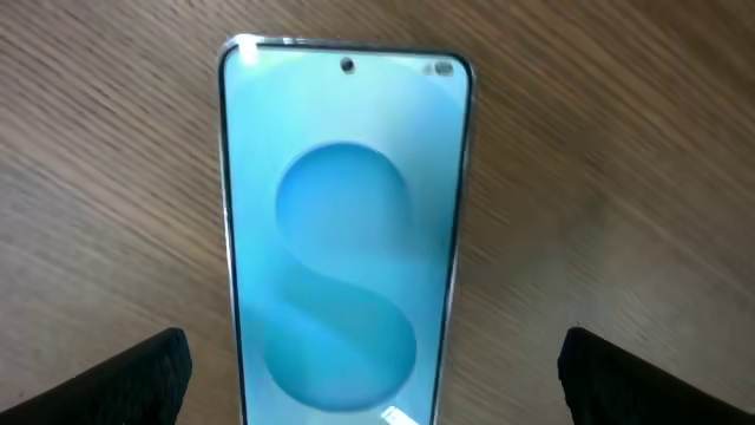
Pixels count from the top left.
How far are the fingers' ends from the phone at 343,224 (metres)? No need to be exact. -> About 0.04 metres.
